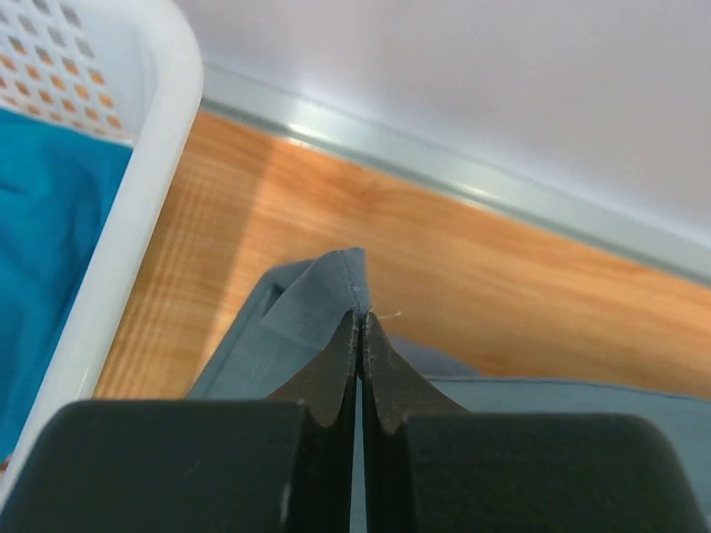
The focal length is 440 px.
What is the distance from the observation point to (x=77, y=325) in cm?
12.4

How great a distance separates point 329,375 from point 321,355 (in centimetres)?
1.4

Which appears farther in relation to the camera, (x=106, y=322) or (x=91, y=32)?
(x=91, y=32)

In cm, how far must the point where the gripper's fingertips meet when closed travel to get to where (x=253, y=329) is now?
10.3

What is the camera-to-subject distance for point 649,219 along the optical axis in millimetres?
290

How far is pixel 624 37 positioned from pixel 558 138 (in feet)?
0.24

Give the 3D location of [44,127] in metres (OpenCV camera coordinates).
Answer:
(-0.138, -0.062, 0.186)

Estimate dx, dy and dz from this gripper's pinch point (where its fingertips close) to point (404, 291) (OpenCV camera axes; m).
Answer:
(0.025, -0.008, 0.102)

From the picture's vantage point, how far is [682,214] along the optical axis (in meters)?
0.27

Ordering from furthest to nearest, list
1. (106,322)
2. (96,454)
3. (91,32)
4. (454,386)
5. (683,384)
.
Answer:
(683,384) > (454,386) > (91,32) > (106,322) > (96,454)

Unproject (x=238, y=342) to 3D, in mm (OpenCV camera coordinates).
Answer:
(-67, 39, 232)

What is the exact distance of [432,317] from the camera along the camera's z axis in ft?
0.83

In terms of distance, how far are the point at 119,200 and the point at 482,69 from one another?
0.16m

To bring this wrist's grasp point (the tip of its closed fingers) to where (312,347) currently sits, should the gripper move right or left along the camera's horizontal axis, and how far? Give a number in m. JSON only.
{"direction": "left", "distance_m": 0.026}

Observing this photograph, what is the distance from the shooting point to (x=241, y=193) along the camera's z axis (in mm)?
243

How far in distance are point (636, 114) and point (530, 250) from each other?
96 mm

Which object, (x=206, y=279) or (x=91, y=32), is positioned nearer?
(x=91, y=32)

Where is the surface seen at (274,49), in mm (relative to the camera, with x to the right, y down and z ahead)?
(-46, -114, 223)

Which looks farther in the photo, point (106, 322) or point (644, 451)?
point (106, 322)

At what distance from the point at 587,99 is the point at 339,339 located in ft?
0.54

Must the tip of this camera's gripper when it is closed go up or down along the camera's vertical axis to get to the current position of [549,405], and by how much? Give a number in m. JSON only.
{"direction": "down", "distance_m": 0.059}

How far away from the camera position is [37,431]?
0.12m

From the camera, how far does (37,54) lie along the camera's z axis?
17.5 centimetres

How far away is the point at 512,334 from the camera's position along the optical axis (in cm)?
25.9

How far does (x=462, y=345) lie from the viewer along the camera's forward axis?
0.829 ft

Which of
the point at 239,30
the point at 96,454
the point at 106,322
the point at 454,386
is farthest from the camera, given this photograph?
the point at 454,386

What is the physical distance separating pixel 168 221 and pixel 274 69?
0.339 feet
